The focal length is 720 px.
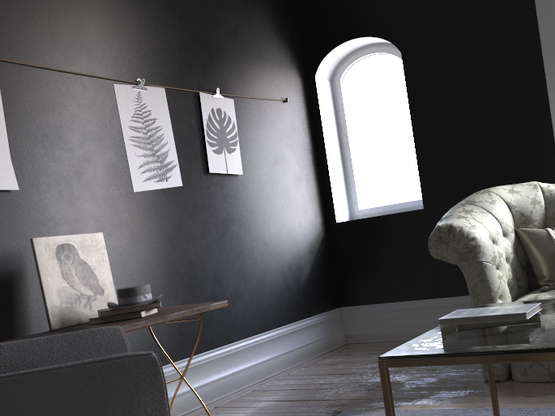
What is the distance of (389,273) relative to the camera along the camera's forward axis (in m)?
6.11

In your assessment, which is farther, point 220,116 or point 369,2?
point 369,2

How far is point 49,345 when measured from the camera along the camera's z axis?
6.24 ft

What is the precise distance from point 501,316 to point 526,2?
3.83m

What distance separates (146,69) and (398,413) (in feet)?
8.71

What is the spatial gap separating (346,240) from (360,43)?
174 centimetres

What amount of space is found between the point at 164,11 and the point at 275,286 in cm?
215

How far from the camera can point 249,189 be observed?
5467 mm

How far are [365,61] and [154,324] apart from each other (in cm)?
403

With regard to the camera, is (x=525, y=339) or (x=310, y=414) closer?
(x=525, y=339)

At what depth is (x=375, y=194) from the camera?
21.4 feet

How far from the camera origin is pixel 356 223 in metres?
6.27

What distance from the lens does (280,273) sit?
5.65 m

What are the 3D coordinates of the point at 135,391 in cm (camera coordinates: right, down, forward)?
(-25, 32, 125)

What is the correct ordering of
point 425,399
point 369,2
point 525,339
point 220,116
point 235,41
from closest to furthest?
point 525,339
point 425,399
point 220,116
point 235,41
point 369,2

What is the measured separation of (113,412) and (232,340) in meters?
3.81

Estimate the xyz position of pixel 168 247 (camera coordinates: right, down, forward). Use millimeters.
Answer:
(-693, 251, 4593)

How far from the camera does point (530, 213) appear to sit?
459 centimetres

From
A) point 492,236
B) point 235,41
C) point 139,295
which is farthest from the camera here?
point 235,41

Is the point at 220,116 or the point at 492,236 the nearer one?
the point at 492,236

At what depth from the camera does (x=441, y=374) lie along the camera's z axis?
4434 mm

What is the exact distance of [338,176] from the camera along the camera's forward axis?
6526 mm

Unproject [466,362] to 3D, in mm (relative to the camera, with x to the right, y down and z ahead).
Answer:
(546, 448, 2033)
